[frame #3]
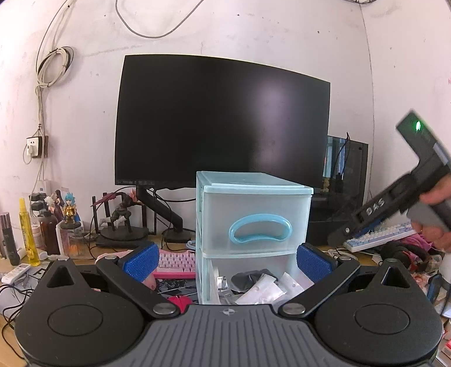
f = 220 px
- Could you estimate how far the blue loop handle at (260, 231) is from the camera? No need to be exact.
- 294 mm
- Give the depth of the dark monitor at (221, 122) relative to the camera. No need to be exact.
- 516 mm
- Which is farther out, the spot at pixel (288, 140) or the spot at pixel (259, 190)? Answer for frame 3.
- the spot at pixel (288, 140)
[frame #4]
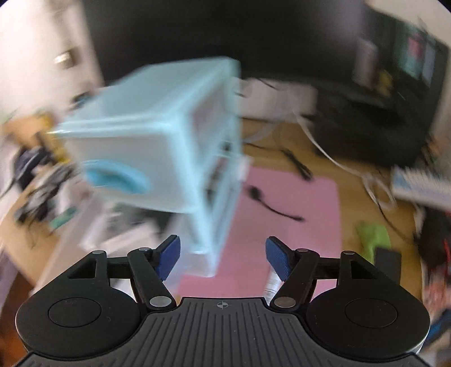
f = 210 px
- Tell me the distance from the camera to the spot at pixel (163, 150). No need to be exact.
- 153 mm
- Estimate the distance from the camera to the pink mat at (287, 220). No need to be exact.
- 398 mm
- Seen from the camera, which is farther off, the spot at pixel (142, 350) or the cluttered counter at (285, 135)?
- the cluttered counter at (285, 135)
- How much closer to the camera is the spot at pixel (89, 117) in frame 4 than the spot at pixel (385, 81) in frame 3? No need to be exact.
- 640 mm
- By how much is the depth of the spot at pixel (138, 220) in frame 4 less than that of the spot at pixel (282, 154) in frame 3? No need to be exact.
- 302 mm
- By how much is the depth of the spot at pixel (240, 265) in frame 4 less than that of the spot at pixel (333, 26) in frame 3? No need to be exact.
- 472 mm
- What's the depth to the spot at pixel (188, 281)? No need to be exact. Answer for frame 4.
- 331 mm
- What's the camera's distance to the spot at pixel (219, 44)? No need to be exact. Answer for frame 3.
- 758 mm
